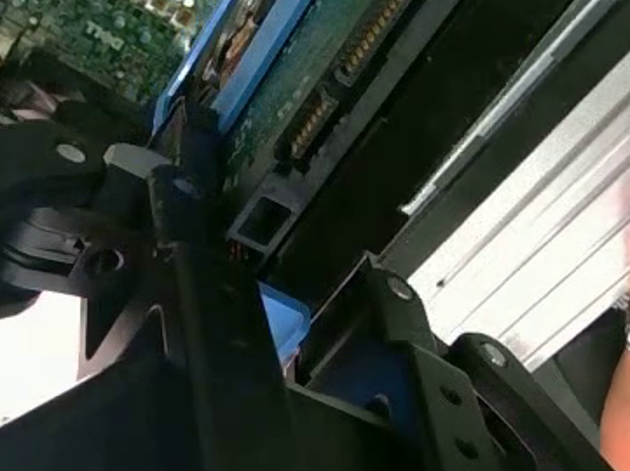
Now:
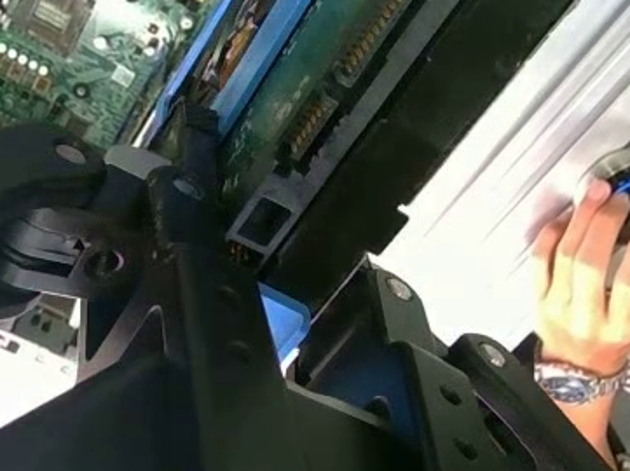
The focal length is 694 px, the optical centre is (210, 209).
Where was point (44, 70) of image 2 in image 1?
[190, 2]
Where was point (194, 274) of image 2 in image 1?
on the gripper
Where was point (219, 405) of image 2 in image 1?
on the gripper
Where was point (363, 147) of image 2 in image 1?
moved
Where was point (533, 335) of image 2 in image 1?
[627, 296]
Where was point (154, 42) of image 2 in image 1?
out of view
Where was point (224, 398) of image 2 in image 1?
on the gripper
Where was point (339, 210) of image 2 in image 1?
moved
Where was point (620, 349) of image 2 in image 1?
out of view
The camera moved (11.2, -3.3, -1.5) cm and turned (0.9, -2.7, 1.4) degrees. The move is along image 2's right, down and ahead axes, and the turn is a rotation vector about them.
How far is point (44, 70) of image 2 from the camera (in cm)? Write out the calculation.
Match in image 1: (190, 2)
Lens distortion: small
Without the rotation = (190, 2) rotated by (-0.9, 2.7, -1.4) degrees = (218, 14)
Parallax in x = 218 - 44 = 174 px
Pixels from centre = 218 - 210 = 8 px
Depth = (focal length * move right - pixels from centre * move ahead) / parallax = (694 * 11.2 - 8 * (-1.5)) / 174 = (7772.8 - (-12)) / 174 = 7784.8 / 174 = 44.7 cm
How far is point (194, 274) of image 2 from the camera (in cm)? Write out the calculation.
Match in image 1: it moves with the camera, so can't triangulate
Depth ~ 9.5 cm
